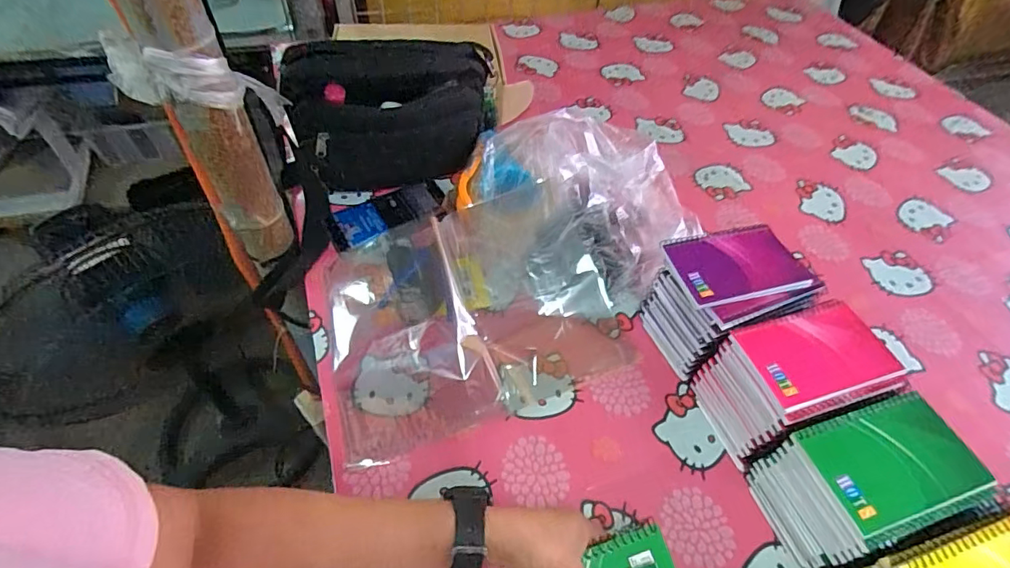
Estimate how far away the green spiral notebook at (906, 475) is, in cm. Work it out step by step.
Edges: (795, 436), (994, 485)
Real size: about 16.2 cm
Size in pixels = sqrt((994 - 795)^2 + (485 - 436)^2) = 205 px
Focal length: about 490 px
Distance = focal length * real size / size in pixels = 490 * 16.2 / 205 = 38.7 cm
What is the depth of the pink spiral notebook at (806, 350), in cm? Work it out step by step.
Edges: (730, 336), (906, 372)
Real size: about 16.4 cm
Size in pixels = sqrt((906 - 730)^2 + (372 - 336)^2) = 180 px
Distance = focal length * real size / size in pixels = 490 * 16.4 / 180 = 44.6 cm
